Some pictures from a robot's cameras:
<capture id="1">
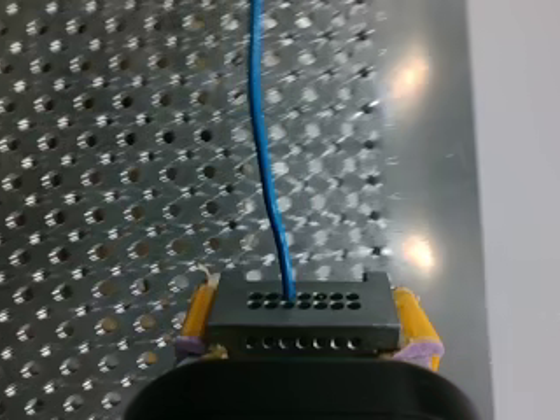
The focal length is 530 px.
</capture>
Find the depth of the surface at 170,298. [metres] 0.286 m
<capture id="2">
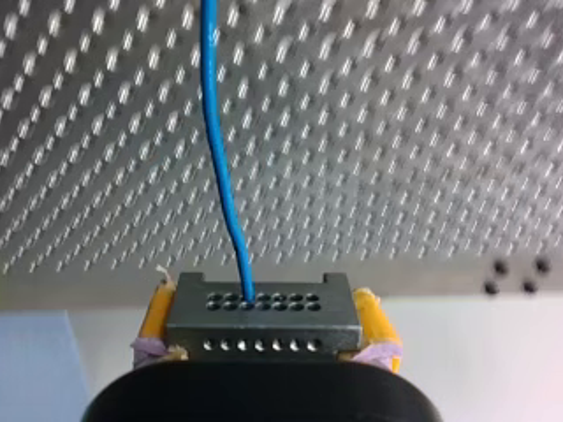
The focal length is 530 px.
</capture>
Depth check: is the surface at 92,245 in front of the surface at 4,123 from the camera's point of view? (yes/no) No
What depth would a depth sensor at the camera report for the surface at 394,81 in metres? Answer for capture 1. 0.295 m
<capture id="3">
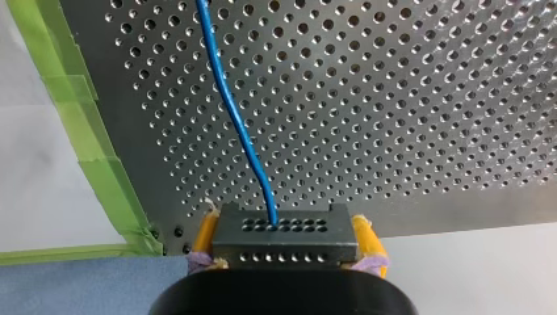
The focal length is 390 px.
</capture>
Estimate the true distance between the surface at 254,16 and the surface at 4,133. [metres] 0.274 m
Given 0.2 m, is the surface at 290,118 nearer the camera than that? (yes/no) No
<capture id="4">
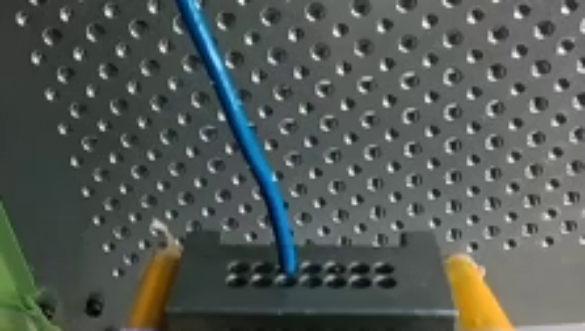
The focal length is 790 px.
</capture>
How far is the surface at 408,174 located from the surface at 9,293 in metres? 0.244 m
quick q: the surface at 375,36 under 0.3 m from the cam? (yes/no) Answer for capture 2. Yes
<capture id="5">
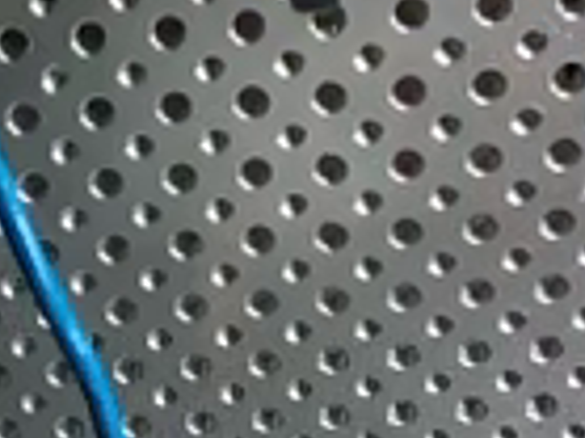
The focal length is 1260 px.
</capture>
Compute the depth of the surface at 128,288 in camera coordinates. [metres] 0.356 m
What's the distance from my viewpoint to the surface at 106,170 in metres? 0.344 m
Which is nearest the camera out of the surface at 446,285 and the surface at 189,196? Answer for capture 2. The surface at 189,196
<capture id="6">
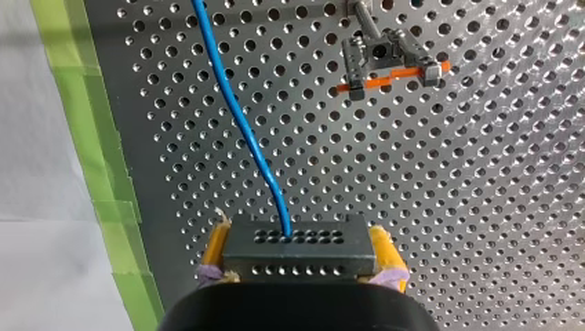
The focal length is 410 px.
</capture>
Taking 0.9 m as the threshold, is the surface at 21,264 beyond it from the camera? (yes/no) No
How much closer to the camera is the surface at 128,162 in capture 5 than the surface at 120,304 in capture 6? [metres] 0.128 m
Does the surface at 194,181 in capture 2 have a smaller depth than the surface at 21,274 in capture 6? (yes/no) Yes
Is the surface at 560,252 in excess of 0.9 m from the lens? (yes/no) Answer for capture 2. No
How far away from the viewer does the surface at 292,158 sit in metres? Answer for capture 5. 0.341 m
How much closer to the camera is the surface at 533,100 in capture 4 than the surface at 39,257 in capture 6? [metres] 0.061 m
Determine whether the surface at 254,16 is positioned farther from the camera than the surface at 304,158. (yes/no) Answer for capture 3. No
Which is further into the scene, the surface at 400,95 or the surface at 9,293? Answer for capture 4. The surface at 9,293
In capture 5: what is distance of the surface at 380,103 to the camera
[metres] 0.336 m
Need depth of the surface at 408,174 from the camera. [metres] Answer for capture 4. 0.403 m
